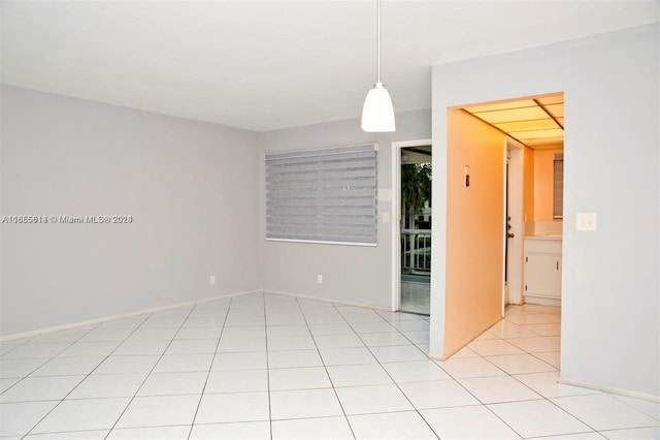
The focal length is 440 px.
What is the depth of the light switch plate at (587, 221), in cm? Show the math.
Edges: (575, 221), (597, 221)
Physical size ≈ 14.6 cm
Size in pixels = 597 − 575 = 22 px
Distance from the camera = focal length × physical size ÷ size in pixels = 440 × 14.6 ÷ 22 = 292.0 cm
